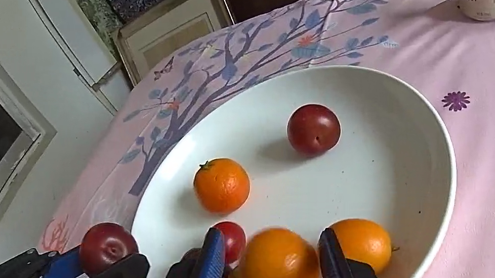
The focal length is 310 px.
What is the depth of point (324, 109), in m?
0.232
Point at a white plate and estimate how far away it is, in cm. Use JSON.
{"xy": [389, 171], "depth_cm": 20.9}
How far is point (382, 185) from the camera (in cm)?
20.5
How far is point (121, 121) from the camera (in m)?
0.532
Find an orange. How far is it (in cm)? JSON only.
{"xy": [220, 180], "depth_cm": 23.2}
